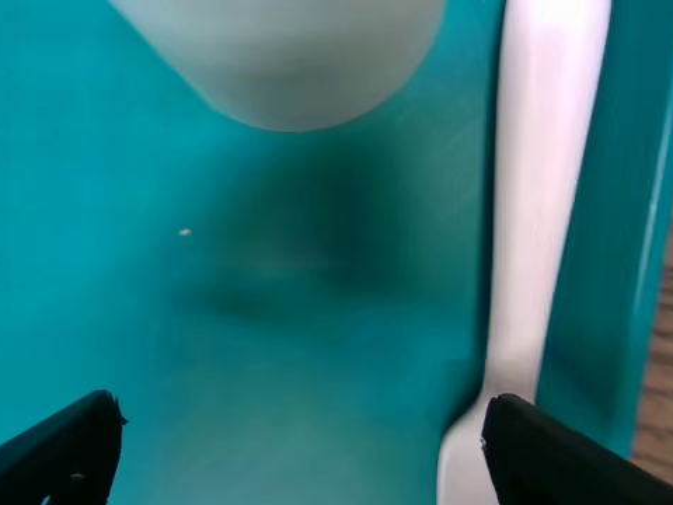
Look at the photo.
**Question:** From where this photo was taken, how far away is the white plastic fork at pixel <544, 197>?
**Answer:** About 4.2 in.

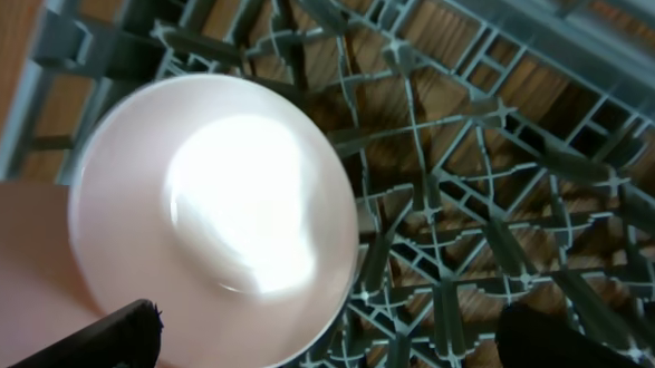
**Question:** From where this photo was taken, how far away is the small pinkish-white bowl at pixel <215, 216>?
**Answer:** About 7.5 in.

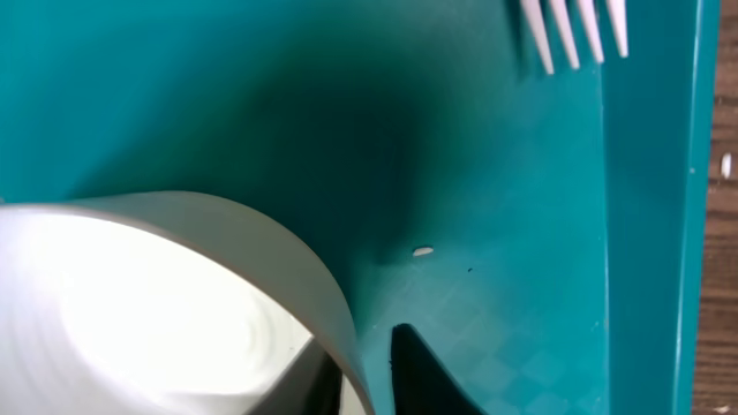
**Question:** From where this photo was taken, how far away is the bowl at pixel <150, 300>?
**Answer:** About 4.4 in.

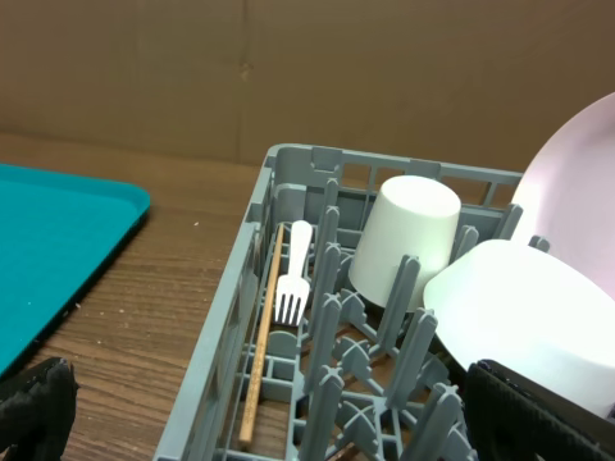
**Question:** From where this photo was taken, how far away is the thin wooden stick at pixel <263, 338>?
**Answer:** About 11.5 in.

